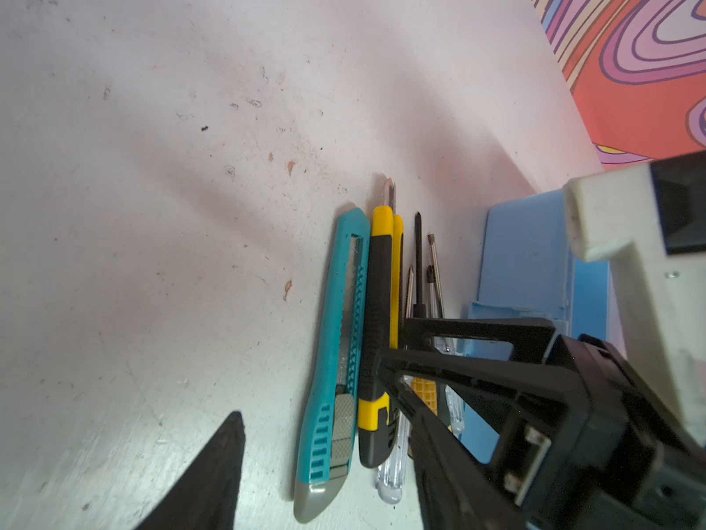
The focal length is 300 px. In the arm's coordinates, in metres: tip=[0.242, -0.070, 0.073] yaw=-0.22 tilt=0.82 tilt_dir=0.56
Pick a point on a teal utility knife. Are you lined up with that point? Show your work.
Teal utility knife: at (331, 366)
Where the gripper would land if it went straight down: (242, 378)
Offset right in the image: about 0.046 m
Offset up in the image: about 0.001 m
Image right, in the arm's axes = (cos(yaw), sin(yaw)) = (cos(-0.22), sin(-0.22)) = (0.976, -0.218)
Image up, in the arm's axes = (-sin(yaw), cos(yaw)) = (0.218, 0.976)
Move = offset right * image right + offset up * image up = 0.046 * (0.976, -0.218) + 0.001 * (0.218, 0.976) = (0.045, -0.009) m
New position = tip + move = (0.242, -0.070) + (0.045, -0.009) = (0.287, -0.079) m
Distance to move = sqrt(0.045^2 + (-0.009)^2) = 0.046 m
Lined up (within 0.02 m)? 0.046 >= 0.02, so no
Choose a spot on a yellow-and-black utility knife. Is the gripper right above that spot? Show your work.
Yellow-and-black utility knife: at (377, 321)
Where the gripper would land if it went straight down: (242, 378)
Offset right in the image: about 0.074 m
Offset up in the image: about 0.023 m
Image right, in the arm's axes = (cos(yaw), sin(yaw)) = (cos(-0.22), sin(-0.22)) = (0.976, -0.218)
Image up, in the arm's axes = (-sin(yaw), cos(yaw)) = (0.218, 0.976)
Move = offset right * image right + offset up * image up = 0.074 * (0.976, -0.218) + 0.023 * (0.218, 0.976) = (0.077, 0.006) m
New position = tip + move = (0.242, -0.070) + (0.077, 0.006) = (0.319, -0.064) m
Distance to move = sqrt(0.077^2 + 0.006^2) = 0.077 m
Lined up (within 0.02 m)? 0.077 >= 0.02, so no
